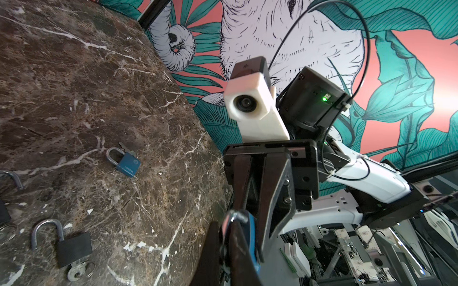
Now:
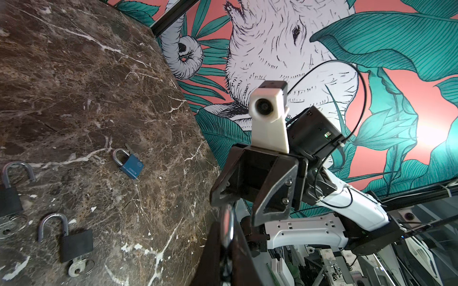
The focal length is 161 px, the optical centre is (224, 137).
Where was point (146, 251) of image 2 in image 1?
[150, 248]
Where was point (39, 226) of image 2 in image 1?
[32, 233]
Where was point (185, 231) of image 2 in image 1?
[191, 224]
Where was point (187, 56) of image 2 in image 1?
[179, 46]
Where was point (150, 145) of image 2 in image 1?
[147, 142]
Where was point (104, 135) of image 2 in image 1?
[95, 136]
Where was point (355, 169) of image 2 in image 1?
[366, 145]
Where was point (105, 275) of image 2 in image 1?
[108, 276]
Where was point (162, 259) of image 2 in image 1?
[168, 255]
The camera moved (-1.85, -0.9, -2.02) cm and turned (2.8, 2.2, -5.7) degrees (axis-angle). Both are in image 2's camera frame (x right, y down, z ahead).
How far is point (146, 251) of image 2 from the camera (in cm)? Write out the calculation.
Match in image 1: (150, 248)
Lens distortion: small, but non-square pixels can throw off triangulation
Depth ≈ 29.7 cm
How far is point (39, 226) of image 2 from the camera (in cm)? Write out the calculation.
Match in image 1: (32, 233)
Lens distortion: small, but non-square pixels can throw off triangulation
Depth ≈ 19.6 cm
